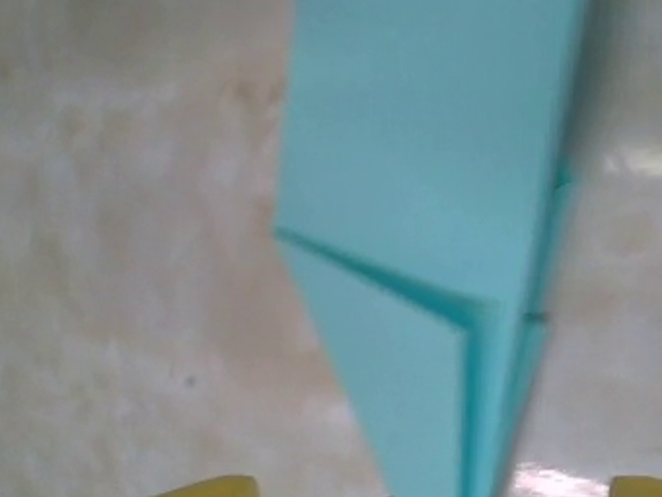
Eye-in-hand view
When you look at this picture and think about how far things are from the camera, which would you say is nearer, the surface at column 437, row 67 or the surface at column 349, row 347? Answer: The surface at column 437, row 67 is in front.
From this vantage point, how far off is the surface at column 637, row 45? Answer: About 160mm from the camera.
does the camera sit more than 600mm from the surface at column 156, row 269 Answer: no
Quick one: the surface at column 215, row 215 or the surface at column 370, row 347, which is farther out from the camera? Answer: I think the surface at column 215, row 215.
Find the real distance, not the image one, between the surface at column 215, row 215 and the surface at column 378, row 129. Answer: My estimate is 74mm.
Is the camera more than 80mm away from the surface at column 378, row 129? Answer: yes
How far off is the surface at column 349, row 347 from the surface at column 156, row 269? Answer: About 87mm apart.
